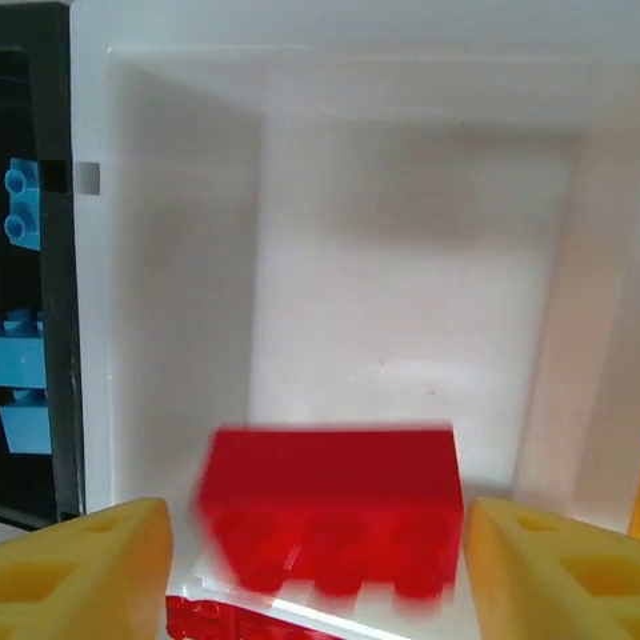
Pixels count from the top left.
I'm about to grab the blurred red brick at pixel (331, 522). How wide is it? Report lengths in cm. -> 4.7 cm
